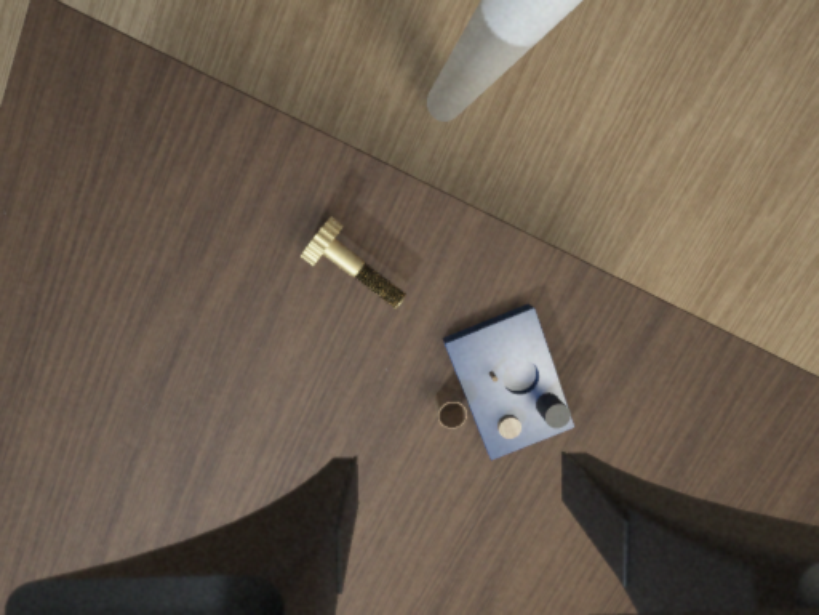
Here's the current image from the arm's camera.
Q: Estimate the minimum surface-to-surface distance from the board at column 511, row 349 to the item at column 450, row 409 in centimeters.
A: Around 0.5 cm
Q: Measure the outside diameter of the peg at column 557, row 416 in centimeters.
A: Around 2.7 cm
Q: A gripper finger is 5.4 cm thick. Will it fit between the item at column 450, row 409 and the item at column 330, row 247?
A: Yep
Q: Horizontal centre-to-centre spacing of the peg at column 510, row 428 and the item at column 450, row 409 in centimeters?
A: Around 6.8 cm
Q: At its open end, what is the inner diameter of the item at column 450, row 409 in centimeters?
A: Around 2.8 cm
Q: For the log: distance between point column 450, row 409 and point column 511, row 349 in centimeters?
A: Around 9.6 cm
